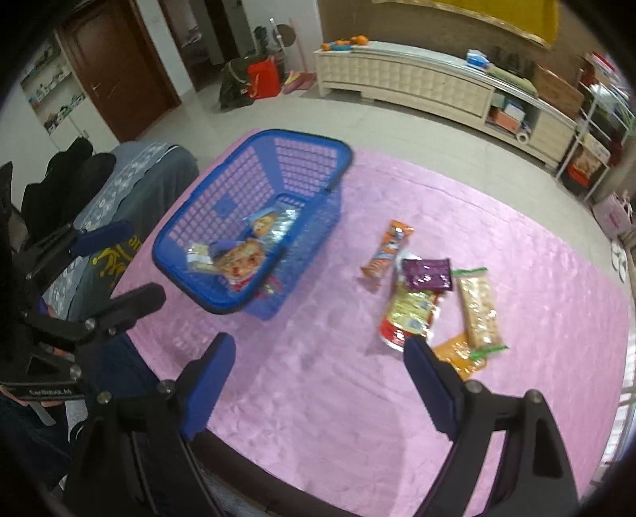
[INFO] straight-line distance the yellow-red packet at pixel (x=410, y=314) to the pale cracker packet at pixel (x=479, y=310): 10.5 cm
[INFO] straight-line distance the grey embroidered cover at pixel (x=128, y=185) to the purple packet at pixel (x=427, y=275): 86.0 cm
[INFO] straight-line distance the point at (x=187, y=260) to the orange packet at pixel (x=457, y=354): 38.0 cm
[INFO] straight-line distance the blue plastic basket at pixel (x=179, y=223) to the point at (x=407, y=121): 144.1 cm
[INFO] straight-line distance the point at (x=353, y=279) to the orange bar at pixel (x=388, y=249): 6.7 cm
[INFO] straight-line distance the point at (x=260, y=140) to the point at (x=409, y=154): 100.2 cm
